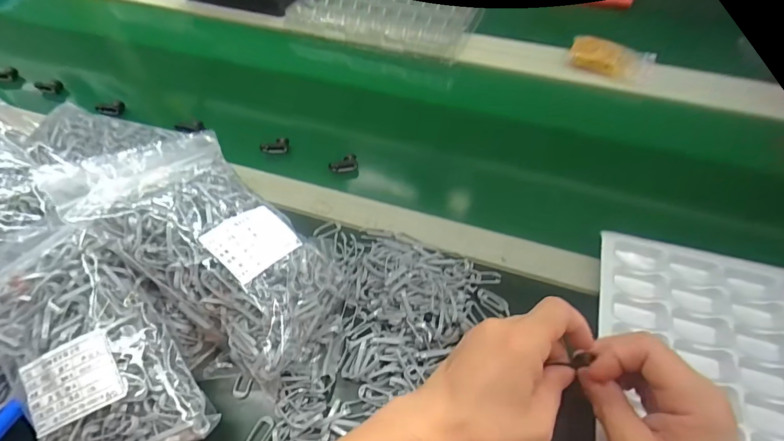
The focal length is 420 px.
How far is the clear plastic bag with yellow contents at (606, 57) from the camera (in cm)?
61.7
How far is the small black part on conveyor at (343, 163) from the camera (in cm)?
52.0
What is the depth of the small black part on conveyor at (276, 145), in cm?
53.9
